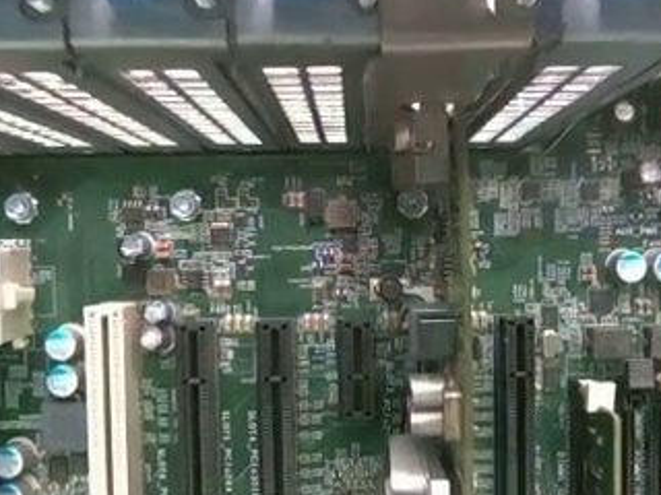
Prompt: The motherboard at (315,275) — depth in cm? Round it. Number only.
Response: 21

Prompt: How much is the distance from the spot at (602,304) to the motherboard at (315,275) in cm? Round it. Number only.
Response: 8

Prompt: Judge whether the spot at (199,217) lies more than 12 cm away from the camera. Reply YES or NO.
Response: YES

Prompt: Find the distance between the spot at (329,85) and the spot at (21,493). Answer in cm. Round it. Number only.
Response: 14

